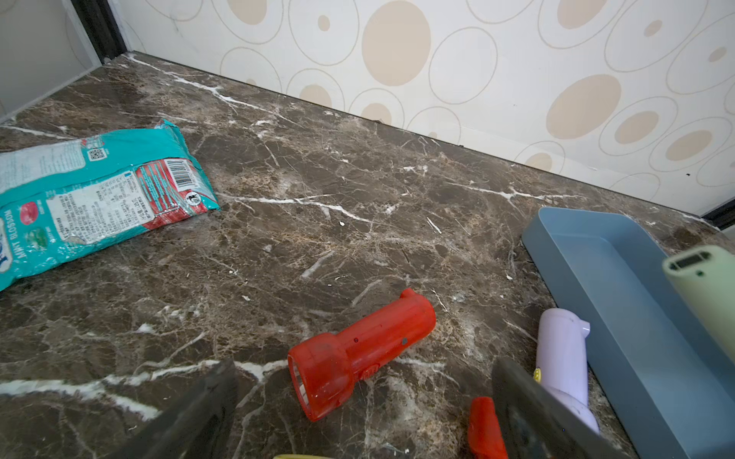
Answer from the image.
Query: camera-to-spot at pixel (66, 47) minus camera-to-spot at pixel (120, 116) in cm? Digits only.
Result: 6.2
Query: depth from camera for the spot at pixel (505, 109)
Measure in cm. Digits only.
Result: 45.2
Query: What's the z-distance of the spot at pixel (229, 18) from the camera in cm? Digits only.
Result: 38.5
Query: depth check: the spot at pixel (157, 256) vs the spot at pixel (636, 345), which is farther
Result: spot at pixel (636, 345)
